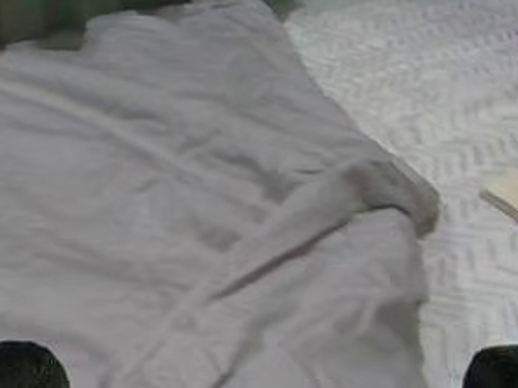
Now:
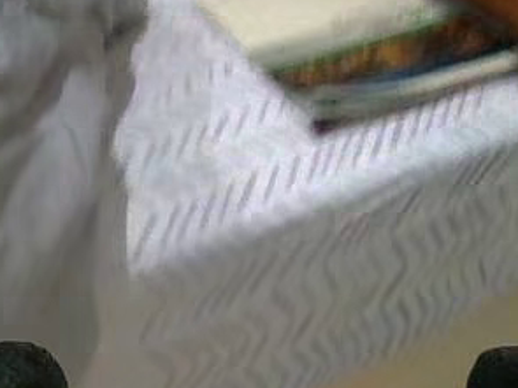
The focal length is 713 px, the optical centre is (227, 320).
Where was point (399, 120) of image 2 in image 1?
out of view
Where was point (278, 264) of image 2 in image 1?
out of view
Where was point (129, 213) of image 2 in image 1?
out of view
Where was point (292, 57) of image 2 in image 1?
out of view
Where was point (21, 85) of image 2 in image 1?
[395, 329]
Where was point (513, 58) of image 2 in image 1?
out of view
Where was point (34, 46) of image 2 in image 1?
[394, 276]
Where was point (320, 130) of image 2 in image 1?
out of view
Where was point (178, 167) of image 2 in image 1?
out of view
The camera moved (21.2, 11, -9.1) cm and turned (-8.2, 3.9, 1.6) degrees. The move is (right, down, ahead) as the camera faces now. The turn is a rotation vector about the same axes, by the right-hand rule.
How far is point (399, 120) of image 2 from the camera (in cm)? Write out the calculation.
Match in image 1: out of view, so can't triangulate
Estimated depth ≈ 54.9 cm
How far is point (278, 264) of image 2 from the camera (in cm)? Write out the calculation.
Match in image 1: out of view, so can't triangulate
Estimated depth ≈ 52.2 cm
